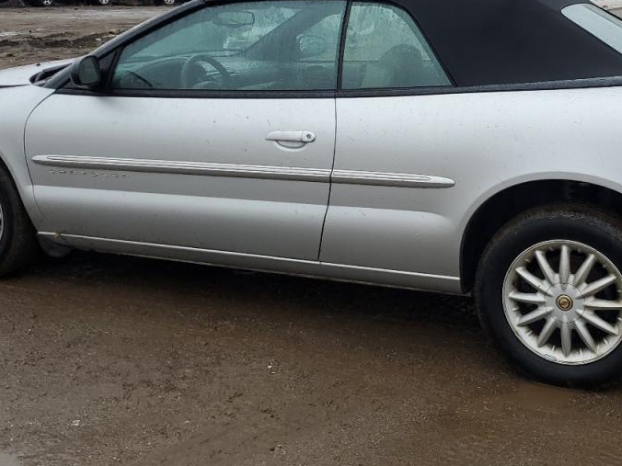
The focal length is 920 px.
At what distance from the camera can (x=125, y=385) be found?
12.2ft

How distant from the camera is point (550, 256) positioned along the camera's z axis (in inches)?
137

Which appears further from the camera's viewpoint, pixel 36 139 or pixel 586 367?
pixel 36 139

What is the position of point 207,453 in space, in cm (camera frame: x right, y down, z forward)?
(-34, 73, 319)

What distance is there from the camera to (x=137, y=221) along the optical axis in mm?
4391

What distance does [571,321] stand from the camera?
136 inches

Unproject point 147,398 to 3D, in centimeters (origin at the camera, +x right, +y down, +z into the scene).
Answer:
(-61, 62, 362)

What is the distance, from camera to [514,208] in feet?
11.8

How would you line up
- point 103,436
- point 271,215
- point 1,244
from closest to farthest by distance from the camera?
point 103,436 < point 271,215 < point 1,244

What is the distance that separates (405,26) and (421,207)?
779mm

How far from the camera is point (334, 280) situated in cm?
447

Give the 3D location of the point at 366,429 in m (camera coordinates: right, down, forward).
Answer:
(0.20, 0.69, 3.30)

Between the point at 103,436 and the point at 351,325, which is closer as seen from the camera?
the point at 103,436

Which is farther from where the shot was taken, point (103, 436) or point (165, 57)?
point (165, 57)

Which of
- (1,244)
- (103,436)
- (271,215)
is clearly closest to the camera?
(103,436)

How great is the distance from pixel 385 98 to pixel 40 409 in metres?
1.76

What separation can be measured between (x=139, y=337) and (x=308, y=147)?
115 cm

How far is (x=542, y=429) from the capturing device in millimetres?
3233

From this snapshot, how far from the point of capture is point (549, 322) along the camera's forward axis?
11.4 ft

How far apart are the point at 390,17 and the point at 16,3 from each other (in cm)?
4069

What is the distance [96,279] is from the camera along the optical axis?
499 cm

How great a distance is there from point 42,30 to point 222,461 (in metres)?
22.2

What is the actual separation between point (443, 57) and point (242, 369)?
1.51 m
